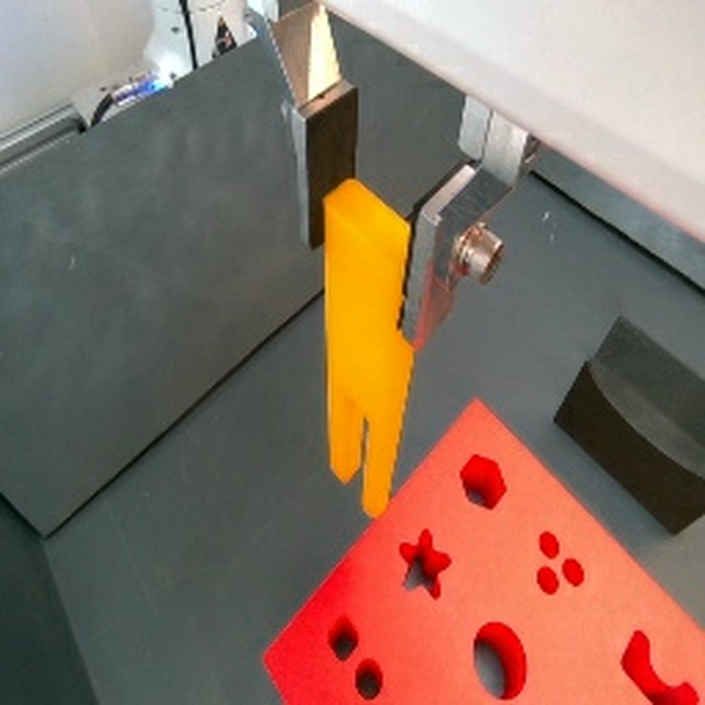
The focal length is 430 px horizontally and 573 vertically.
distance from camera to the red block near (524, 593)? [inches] 12.0 in
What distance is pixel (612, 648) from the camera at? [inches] 11.3 in
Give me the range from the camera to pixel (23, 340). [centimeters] 35.6 cm
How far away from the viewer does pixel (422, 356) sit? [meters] 0.459 m
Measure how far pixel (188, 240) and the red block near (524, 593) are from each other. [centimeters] 36.8 cm
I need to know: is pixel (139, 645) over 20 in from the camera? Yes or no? No
